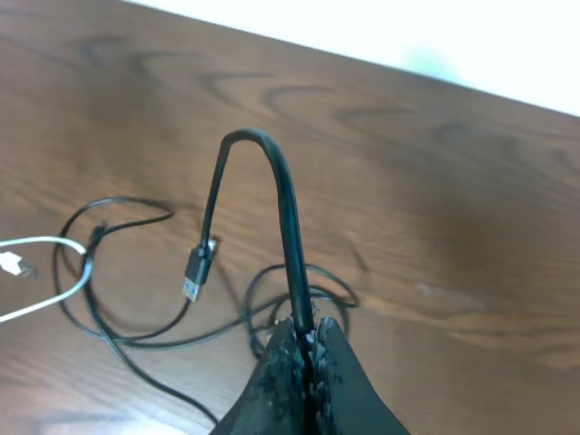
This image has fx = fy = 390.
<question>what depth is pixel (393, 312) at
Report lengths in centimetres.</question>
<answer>45.6 centimetres</answer>
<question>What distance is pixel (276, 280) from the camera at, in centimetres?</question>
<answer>46.7 centimetres</answer>
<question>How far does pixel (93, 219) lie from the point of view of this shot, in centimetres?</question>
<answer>49.0 centimetres</answer>
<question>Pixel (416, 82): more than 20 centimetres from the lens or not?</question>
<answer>Yes</answer>
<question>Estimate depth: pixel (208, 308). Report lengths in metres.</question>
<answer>0.456 metres</answer>
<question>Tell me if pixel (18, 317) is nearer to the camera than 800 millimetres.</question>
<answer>Yes</answer>
